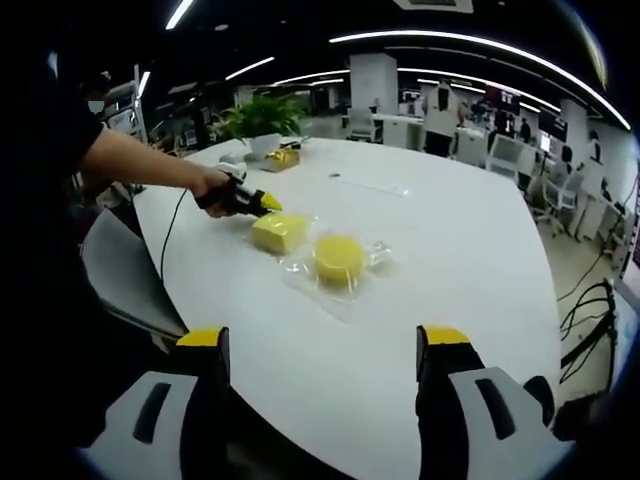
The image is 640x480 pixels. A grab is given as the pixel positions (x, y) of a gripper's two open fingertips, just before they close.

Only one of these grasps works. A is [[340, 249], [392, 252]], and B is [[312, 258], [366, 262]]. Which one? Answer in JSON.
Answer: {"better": "B", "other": "finger_hits_object"}

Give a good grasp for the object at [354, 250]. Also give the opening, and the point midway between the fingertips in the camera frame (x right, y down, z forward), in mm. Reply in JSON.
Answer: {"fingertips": [[311, 263], [367, 262]], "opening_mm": 90, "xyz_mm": [28, 42, 336]}

